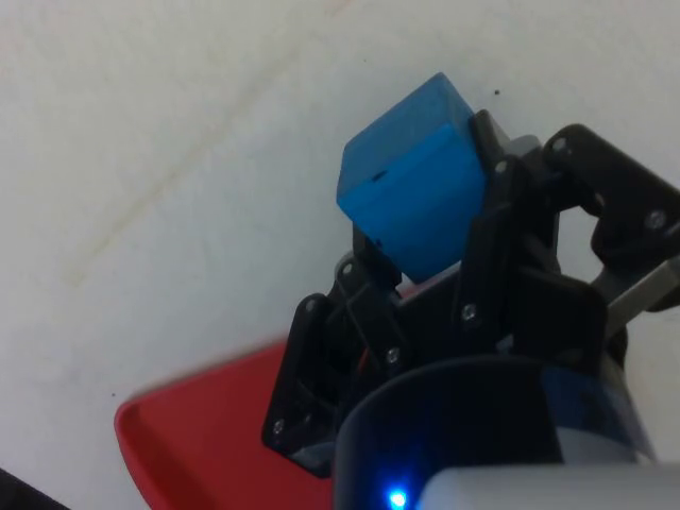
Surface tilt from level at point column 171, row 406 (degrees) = 1 deg
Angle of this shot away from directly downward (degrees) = 31 deg
